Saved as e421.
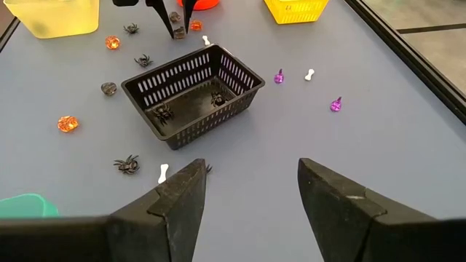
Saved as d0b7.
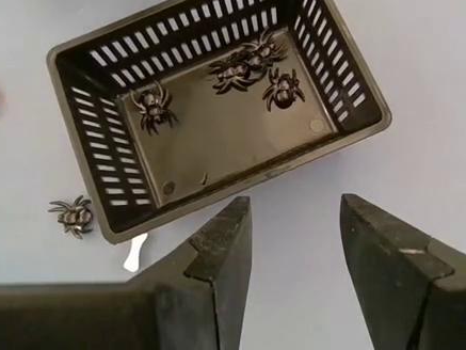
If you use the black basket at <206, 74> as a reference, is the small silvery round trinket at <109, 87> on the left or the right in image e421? left
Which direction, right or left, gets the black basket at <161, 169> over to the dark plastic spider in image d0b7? right
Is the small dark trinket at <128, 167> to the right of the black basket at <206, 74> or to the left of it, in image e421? left
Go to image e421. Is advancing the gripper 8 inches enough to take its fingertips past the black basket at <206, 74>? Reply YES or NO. NO.
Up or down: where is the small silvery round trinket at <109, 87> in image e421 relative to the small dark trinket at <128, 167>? up
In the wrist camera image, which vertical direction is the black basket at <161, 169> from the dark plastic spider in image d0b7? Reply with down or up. down
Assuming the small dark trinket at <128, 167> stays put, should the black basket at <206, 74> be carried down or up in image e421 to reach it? down
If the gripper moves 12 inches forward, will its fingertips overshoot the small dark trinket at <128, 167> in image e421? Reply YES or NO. YES.
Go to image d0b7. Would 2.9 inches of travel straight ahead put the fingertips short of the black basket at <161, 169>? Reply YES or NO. YES.
